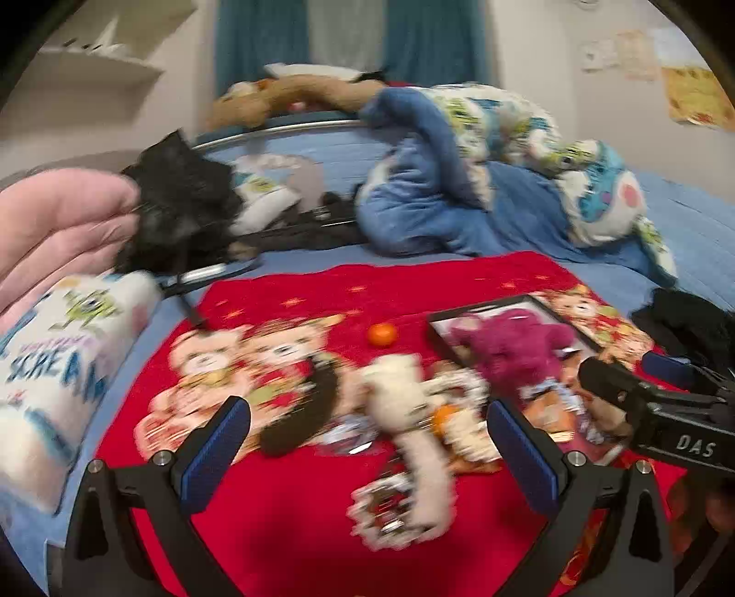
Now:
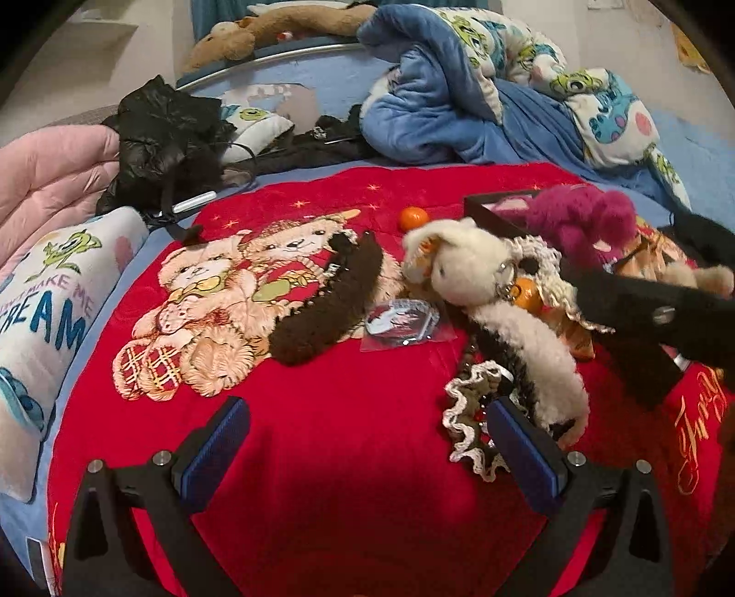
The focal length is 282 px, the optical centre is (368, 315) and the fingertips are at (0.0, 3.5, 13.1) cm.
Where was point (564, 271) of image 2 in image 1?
[487, 398]
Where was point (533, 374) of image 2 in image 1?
[415, 490]
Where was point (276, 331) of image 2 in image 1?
[259, 434]
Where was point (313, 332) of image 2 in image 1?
[285, 438]
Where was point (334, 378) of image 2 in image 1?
[296, 470]
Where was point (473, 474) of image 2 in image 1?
[362, 545]
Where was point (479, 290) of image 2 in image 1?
[395, 426]
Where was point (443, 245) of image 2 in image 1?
[372, 392]
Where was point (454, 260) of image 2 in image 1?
[376, 405]
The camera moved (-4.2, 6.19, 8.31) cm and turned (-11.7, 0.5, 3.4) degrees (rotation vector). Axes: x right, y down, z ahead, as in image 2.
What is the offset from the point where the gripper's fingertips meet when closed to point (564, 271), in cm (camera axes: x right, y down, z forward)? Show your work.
In image 1: (487, 398)
Lens distortion: too large to triangulate
Depth by eye ≈ 19.7 cm
Right of the camera ≈ 16.8 cm
Down from the camera ≈ -3.8 cm
From the fingertips = (right, down, depth) - fingertips = (16.8, -3.8, 19.7) - (0.0, 3.5, 13.1) = (16.8, -7.3, 6.6) cm
If I closed now, would that point be between the fingertips? no
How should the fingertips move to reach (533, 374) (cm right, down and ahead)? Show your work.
In image 1: (415, 490)
Lens distortion: too large to triangulate
Depth by eye ≈ 12.1 cm
Right of the camera ≈ 8.2 cm
Down from the camera ≈ 3.0 cm
From the fingertips = (right, down, depth) - fingertips = (8.2, 3.0, 12.1) - (0.0, 3.5, 13.1) = (8.2, -0.5, -1.0) cm
If I closed now, would that point be between the fingertips? no
